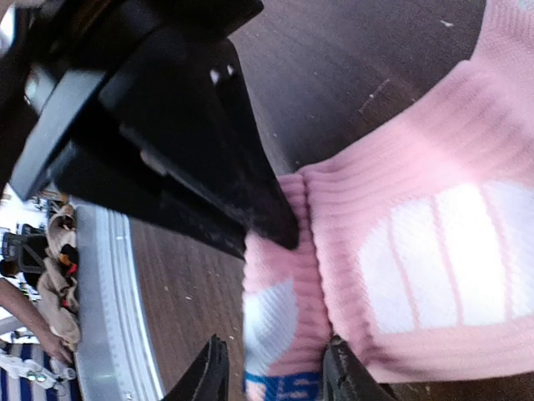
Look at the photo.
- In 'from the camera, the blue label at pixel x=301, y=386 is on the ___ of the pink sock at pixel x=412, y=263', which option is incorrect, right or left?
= right
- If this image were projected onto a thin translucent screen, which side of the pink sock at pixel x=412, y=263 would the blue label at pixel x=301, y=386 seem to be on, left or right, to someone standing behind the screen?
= right
